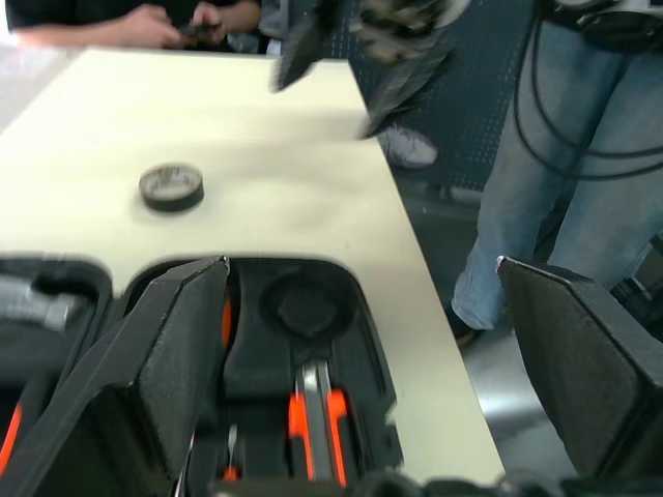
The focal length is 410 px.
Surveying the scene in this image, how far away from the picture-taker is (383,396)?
201 mm

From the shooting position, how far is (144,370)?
0.198 feet

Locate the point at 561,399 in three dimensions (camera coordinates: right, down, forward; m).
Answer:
(0.043, 0.028, 0.077)

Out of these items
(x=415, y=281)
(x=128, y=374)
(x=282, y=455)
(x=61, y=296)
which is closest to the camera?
(x=128, y=374)

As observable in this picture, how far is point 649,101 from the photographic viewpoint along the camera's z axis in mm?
596

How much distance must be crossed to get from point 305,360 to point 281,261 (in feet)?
0.227

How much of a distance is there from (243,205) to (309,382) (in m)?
0.170

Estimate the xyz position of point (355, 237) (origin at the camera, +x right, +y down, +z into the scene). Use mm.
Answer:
(19, -10, 325)

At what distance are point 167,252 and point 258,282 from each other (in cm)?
7.7

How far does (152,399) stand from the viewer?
63mm

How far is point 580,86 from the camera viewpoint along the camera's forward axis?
65.7 centimetres

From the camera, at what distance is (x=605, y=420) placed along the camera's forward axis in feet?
0.216

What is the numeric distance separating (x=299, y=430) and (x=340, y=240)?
159mm

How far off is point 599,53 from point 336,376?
0.683 meters

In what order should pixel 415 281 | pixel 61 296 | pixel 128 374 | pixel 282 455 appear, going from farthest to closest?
1. pixel 415 281
2. pixel 61 296
3. pixel 282 455
4. pixel 128 374

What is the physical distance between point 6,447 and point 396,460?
0.163 m

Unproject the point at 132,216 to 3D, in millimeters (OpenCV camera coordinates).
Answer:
(-149, -25, 302)

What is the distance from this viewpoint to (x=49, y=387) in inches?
7.50

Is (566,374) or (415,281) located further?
(415,281)

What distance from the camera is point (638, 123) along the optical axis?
613 mm

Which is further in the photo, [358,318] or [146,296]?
[358,318]

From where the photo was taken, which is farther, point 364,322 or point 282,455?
point 364,322

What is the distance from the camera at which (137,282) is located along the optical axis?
0.771ft
